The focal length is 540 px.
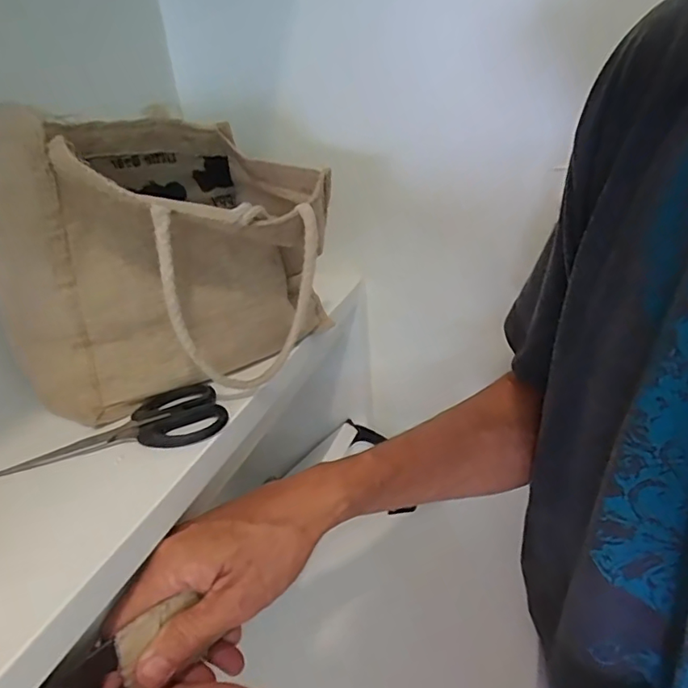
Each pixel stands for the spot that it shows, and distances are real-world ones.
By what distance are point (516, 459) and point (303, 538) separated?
0.18 meters

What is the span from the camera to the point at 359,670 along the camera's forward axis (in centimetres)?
48.3

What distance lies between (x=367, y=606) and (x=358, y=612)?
0.01 metres

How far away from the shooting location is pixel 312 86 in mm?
603

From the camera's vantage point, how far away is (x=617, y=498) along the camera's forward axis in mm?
250

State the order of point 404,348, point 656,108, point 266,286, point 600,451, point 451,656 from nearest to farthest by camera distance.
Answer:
1. point 656,108
2. point 600,451
3. point 266,286
4. point 451,656
5. point 404,348

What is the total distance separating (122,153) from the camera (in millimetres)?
421

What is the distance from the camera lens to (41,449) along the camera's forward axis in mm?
320

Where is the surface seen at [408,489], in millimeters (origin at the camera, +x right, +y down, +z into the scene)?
(42, 96, 349)

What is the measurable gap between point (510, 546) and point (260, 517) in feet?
1.19

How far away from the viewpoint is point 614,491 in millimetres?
250

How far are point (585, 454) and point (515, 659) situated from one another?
309 mm

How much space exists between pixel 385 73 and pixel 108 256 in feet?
1.48

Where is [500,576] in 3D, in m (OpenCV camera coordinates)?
(0.160, 0.238, 0.536)

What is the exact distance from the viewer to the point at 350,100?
0.65 meters

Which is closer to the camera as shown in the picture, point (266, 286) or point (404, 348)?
point (266, 286)

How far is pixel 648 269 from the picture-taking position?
0.23m

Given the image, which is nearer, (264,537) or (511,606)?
(264,537)

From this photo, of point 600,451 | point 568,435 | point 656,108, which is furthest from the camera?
point 568,435

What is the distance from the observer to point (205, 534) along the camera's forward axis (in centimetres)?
27.9

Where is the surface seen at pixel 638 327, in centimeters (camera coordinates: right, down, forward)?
(12.7, -0.7, 23.6)

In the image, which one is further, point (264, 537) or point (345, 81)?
point (345, 81)

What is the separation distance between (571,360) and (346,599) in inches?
14.18
